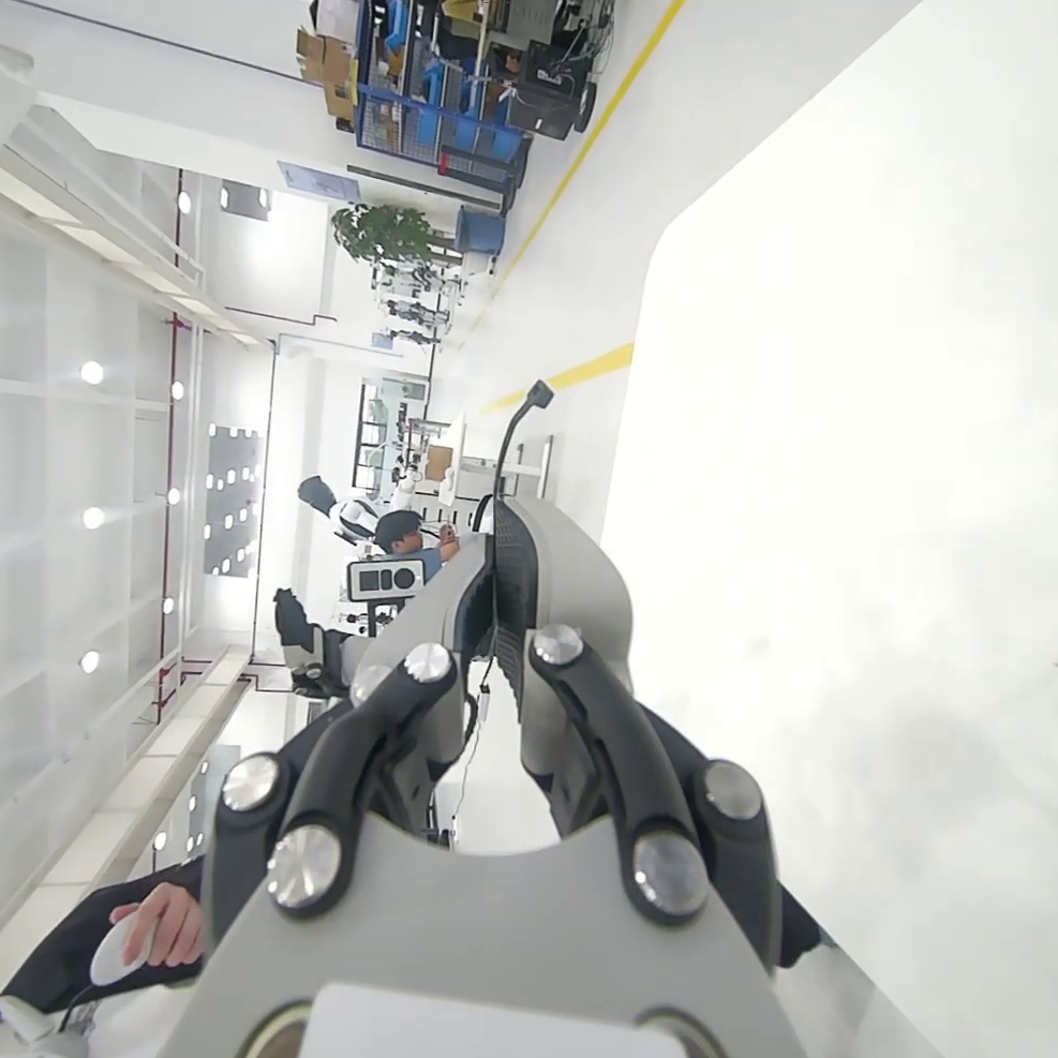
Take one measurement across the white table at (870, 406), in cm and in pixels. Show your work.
Actual size ≈ 59.8 cm
Edge pixels: (870, 48), (870, 975)
Size in the image = 975 - 48 = 927 px
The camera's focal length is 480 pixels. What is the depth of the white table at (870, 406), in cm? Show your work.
Distance from the camera = focal length · actual size / size in the image = 480 · 59.8 / 927 = 31.0 cm
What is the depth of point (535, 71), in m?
3.042
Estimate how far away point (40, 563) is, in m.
4.388
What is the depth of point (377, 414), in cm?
673.9
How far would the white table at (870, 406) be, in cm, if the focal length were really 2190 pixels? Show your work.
Distance from the camera = focal length · actual size / size in the image = 2190 · 59.8 / 927 = 141.3 cm
